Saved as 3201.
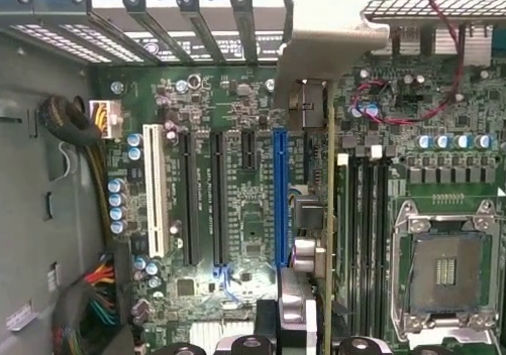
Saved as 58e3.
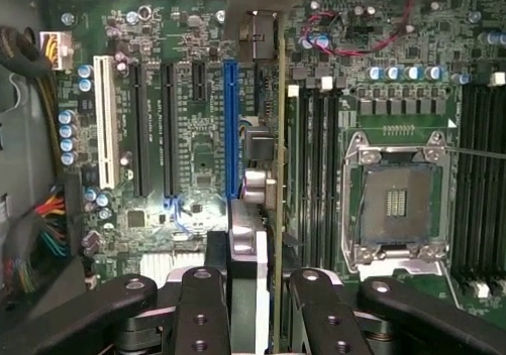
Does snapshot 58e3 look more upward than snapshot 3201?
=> no
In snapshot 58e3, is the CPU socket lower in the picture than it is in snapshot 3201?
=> no
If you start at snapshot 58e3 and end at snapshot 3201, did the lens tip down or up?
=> up
